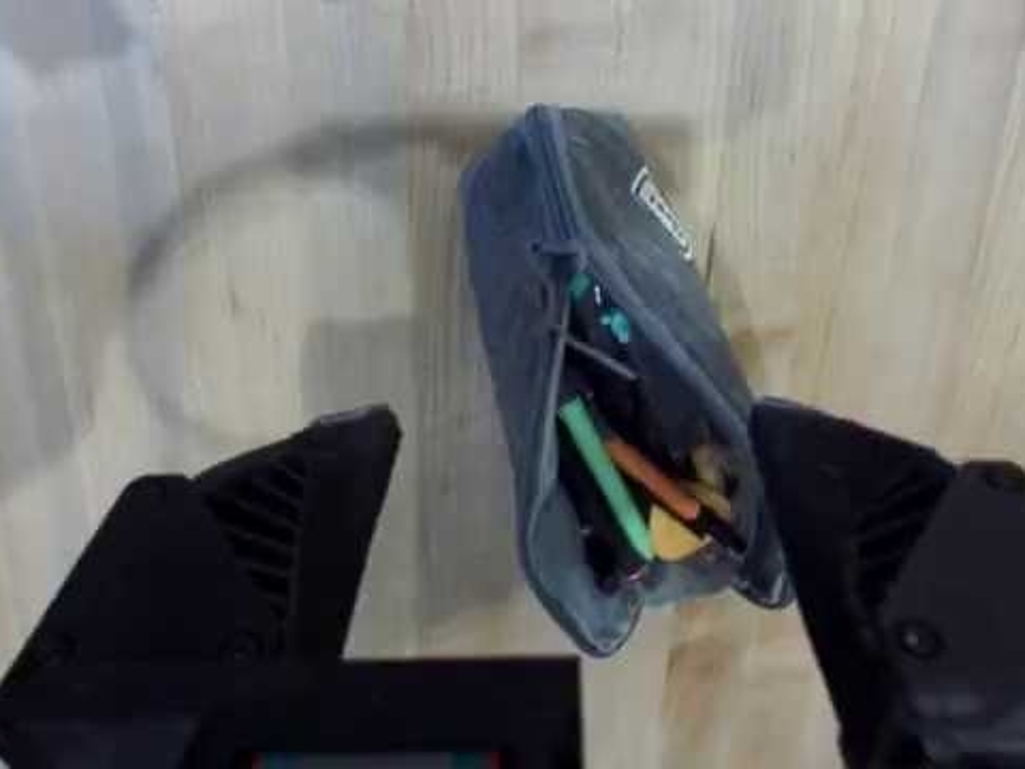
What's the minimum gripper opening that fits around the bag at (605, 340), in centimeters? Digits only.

9.1

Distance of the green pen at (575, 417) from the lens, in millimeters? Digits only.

317

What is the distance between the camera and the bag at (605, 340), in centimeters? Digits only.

28.0

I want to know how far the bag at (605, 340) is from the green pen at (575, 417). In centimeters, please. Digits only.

4.8

